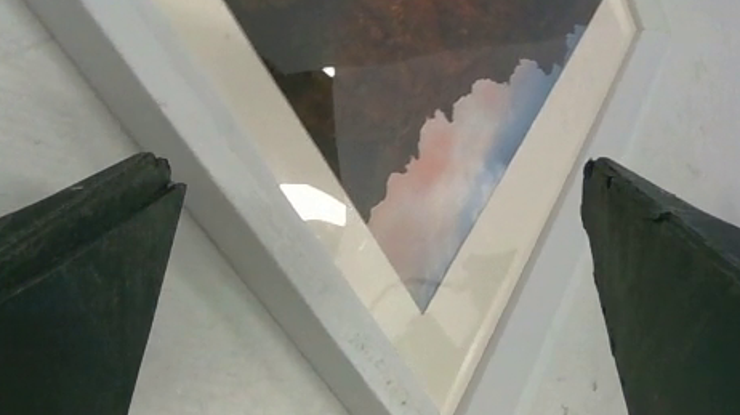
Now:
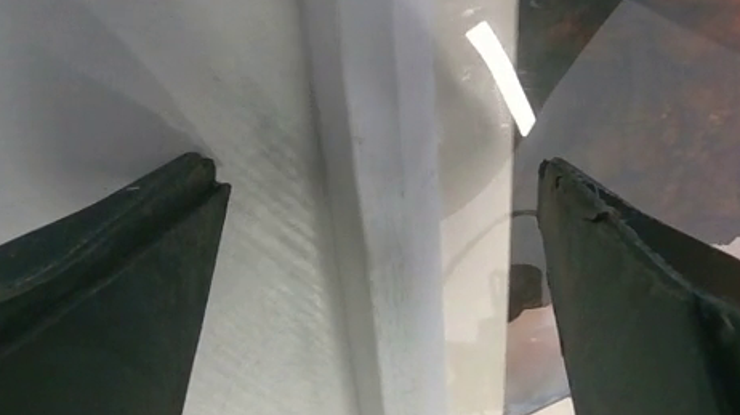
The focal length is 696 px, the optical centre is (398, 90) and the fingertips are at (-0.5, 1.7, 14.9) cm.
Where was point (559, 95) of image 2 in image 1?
[284, 37]
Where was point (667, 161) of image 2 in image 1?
[387, 51]
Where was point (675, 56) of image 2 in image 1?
out of view
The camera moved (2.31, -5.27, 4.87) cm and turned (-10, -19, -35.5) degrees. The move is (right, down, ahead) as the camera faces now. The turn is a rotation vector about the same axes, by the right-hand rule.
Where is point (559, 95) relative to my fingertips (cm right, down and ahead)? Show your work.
Same point in image 1: (284, 37)
Lens distortion: small
Corrected for the turn = (284, 37) rotated by (10, 19, 35.5) degrees = (596, -70)
Parallax in y = -70 - 95 = -165 px
Pixels from centre = -70 - 90 = -160 px
Depth = (focal length * move down - pixels from centre * move ahead) / parallax = (696 * (-5.27) - (-160) * 4.87) / (-165) = (-3667.92 - (-779.2)) / (-165) = -2888.72 / (-165) = 17.5 cm
Right of the camera = (x - centre x) * depth / focal length = (559 - 398) * 17.5 / 696 = 4.0 cm
Down from the camera = (y - centre y) * depth / focal length = (95 - 90) * 17.5 / 696 = 0.1 cm
Offset = (right, down, depth) - fingertips = (4.0, 0.1, 17.5) - (-0.5, 1.7, 14.9) = (4.5, -1.6, 2.6) cm
If I closed now, would that point be between the fingertips? no
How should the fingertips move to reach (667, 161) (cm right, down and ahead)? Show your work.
Same point in image 1: (387, 51)
Lens distortion: small
Corrected for the turn = (387, 51) rotated by (10, 19, 35.5) degrees = (680, 3)
Parallax in y = 3 - 161 = -158 px
Pixels from centre = 3 - 90 = -87 px
Depth = (focal length * move down - pixels from centre * move ahead) / parallax = (696 * (-5.27) - (-87) * 4.87) / (-158) = (-3667.92 - (-423.69)) / (-158) = -3244.23 / (-158) = 20.5 cm
Right of the camera = (x - centre x) * depth / focal length = (667 - 398) * 20.5 / 696 = 7.9 cm
Down from the camera = (y - centre y) * depth / focal length = (161 - 90) * 20.5 / 696 = 2.1 cm
Offset = (right, down, depth) - fingertips = (7.9, 2.1, 20.5) - (-0.5, 1.7, 14.9) = (8.4, 0.4, 5.6) cm
If I closed now, would that point be between the fingertips? no
